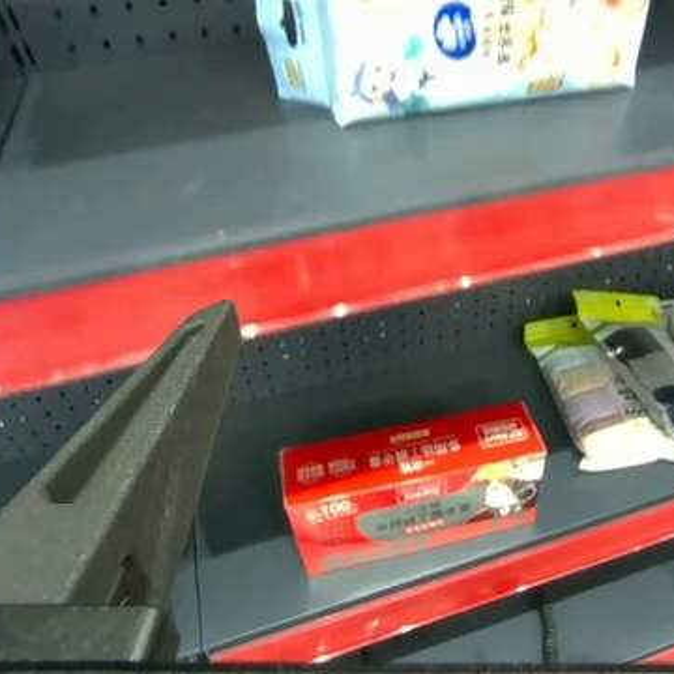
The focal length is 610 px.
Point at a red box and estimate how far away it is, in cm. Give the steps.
Pixel: (416, 482)
Edge pixels: (287, 515), (546, 454)
Size in pixels = sqrt((546 - 287)^2 + (515 - 454)^2) = 266 px
Actual size ≈ 23.2 cm
Depth = focal length * actual size / size in pixels = 610 * 23.2 / 266 = 53.2 cm
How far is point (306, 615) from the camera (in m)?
0.55
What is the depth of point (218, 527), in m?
0.62
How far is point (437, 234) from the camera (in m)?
0.30
